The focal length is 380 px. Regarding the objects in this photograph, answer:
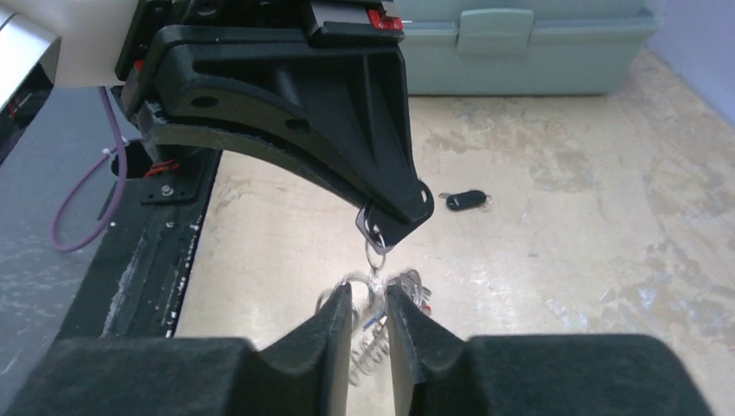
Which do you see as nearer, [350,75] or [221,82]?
[221,82]

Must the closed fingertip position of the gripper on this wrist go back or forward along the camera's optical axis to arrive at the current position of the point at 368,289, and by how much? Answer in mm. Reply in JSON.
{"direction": "forward", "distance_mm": 234}

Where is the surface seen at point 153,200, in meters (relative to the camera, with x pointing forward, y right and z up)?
(0.464, -0.274, 0.016)

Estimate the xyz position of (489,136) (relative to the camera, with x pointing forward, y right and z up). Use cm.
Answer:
(51.9, 15.9, 10.6)

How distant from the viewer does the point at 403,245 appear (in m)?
0.415

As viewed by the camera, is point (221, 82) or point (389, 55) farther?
point (389, 55)

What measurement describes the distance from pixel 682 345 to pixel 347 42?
15.24 inches

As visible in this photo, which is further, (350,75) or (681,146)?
(681,146)

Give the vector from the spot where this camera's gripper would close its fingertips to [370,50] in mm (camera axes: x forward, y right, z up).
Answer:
(6, 0, 93)

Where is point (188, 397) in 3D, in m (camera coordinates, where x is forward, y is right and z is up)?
(0.031, -0.016, -0.015)

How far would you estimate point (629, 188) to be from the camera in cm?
44.8

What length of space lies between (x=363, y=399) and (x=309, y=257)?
0.157 metres

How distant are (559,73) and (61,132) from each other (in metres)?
0.744

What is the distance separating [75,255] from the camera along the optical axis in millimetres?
421

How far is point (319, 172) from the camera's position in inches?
6.29

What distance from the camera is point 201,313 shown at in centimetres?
37.7

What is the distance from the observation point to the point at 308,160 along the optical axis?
0.512 ft

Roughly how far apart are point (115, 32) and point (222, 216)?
365 mm

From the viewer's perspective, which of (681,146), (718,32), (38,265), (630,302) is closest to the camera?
(630,302)

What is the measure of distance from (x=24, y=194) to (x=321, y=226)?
0.401 metres

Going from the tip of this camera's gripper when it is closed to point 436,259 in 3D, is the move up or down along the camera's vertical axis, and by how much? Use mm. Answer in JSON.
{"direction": "down", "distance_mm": 23}

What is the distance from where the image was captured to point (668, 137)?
0.500m

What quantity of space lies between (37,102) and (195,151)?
426 millimetres

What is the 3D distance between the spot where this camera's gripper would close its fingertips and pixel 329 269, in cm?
25.9

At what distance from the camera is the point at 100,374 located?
1.28 inches

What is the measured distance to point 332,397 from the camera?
69 mm

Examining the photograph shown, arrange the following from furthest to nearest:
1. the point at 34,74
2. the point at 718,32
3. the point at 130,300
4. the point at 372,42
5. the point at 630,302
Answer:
the point at 718,32, the point at 130,300, the point at 630,302, the point at 372,42, the point at 34,74
